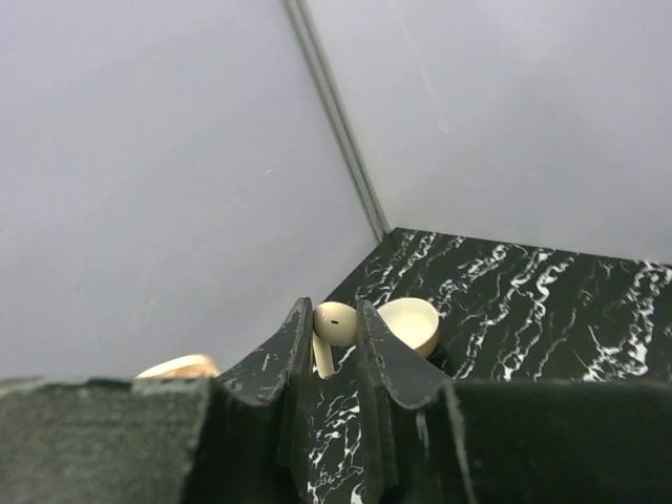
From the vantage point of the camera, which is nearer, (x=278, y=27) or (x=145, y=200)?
(x=145, y=200)

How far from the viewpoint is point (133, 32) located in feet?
1.90

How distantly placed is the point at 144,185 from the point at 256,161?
0.20 metres

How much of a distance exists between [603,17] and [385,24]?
309 mm

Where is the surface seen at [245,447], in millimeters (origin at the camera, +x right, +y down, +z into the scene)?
(-11, 23, 49)

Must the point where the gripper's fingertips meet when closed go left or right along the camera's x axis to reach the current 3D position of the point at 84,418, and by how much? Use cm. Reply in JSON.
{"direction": "left", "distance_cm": 1.8}

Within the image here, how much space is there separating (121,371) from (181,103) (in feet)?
1.41

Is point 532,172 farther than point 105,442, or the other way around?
point 532,172

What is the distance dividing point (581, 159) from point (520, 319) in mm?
253

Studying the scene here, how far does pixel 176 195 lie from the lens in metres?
0.66

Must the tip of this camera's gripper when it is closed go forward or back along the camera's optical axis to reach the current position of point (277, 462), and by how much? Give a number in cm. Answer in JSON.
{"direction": "back", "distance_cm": 8.8}

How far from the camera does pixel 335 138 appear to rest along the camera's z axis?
85.7 cm

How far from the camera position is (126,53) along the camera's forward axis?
1.892ft

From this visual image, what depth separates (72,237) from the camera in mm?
568

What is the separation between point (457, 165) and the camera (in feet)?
2.45

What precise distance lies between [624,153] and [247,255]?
2.005ft

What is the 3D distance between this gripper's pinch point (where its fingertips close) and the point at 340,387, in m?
0.54

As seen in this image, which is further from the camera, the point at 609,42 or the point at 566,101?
the point at 566,101

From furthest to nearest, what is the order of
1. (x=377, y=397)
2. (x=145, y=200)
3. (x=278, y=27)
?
(x=278, y=27) > (x=145, y=200) > (x=377, y=397)

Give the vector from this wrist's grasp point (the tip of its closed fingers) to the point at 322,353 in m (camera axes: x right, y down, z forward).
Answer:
(-0.005, 0.016, 0.003)

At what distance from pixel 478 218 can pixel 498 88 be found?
0.859 feet

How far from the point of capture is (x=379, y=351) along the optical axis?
95 millimetres

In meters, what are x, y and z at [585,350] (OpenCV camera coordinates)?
(0.331, 0.126, 0.549)

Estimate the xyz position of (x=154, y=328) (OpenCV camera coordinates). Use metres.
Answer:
(-0.301, 0.116, 0.665)

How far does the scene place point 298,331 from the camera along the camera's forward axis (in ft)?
0.36

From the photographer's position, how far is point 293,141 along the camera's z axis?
2.584ft

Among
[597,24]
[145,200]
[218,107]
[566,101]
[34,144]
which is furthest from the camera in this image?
[218,107]
